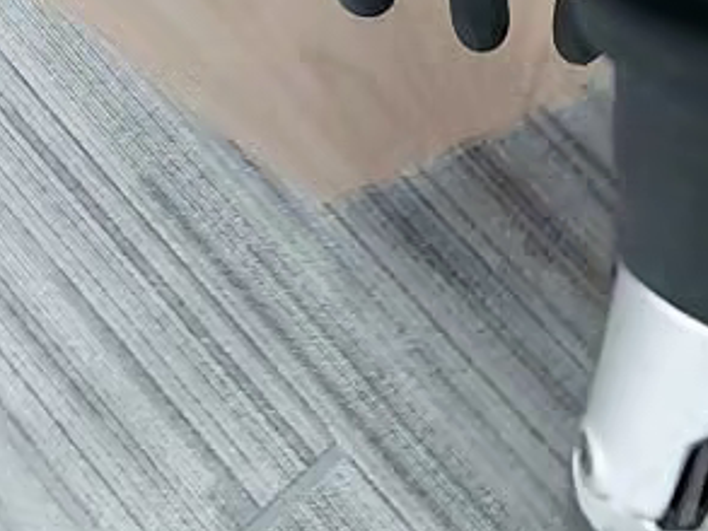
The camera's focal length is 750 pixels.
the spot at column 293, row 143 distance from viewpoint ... 46.4 centimeters.
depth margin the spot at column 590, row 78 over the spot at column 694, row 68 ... 48.4 centimeters.
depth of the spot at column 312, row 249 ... 59.6 centimeters.
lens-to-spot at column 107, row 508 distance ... 60.4 centimeters.
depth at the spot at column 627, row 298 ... 10.3 centimeters.
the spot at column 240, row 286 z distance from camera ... 60.6 centimeters.
